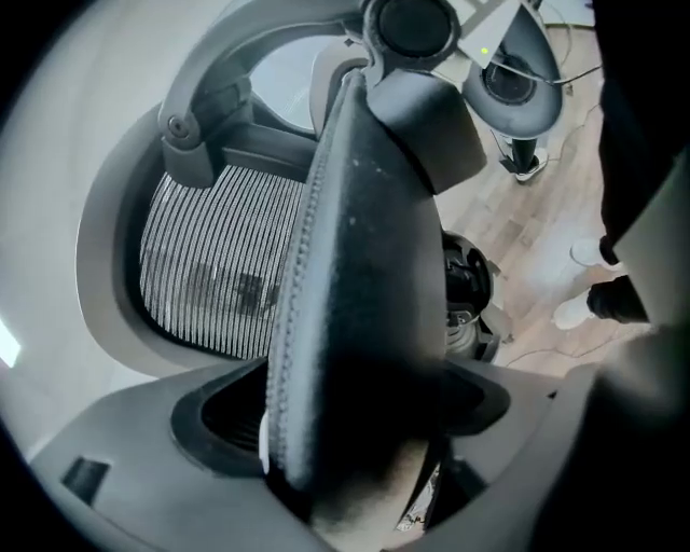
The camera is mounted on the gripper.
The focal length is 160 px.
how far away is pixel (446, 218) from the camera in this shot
0.973 m, roughly.
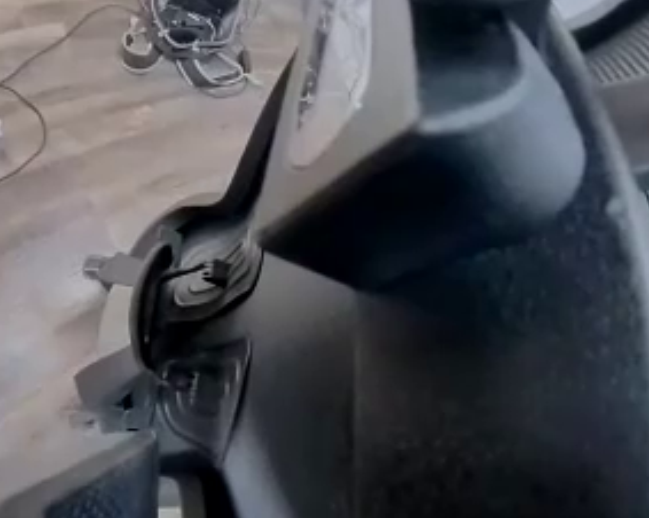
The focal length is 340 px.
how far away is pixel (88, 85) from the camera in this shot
0.902 m, roughly.
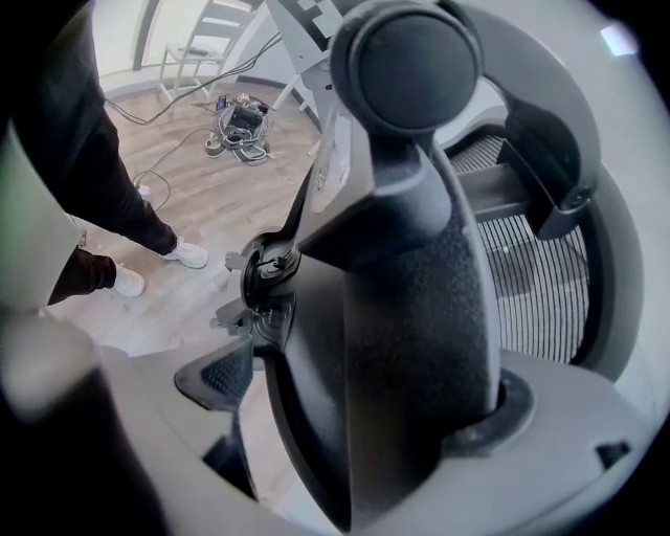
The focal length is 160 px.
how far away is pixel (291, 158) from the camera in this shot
1.283 m, roughly.
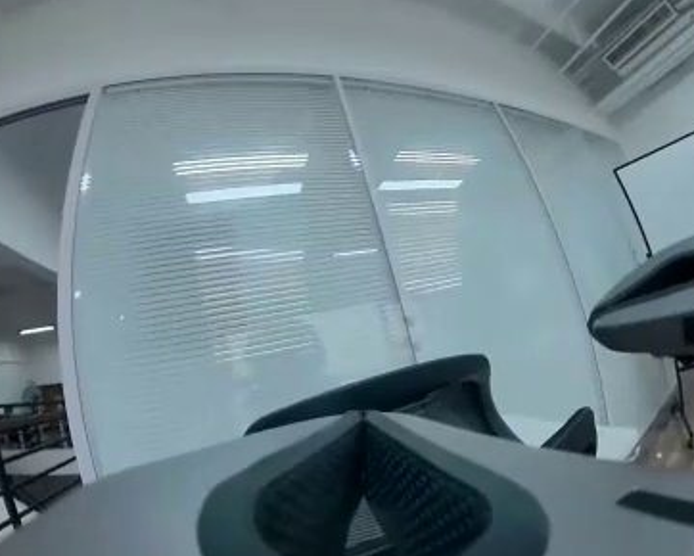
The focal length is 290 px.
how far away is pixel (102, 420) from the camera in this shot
0.606 m, roughly.
